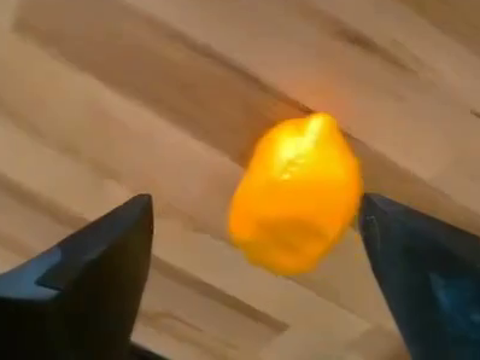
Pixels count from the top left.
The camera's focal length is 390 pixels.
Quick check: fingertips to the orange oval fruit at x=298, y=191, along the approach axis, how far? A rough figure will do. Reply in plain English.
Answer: To be level with the orange oval fruit at x=298, y=191, the gripper must still advance 4cm.
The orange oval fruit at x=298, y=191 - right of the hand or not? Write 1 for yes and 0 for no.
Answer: 1
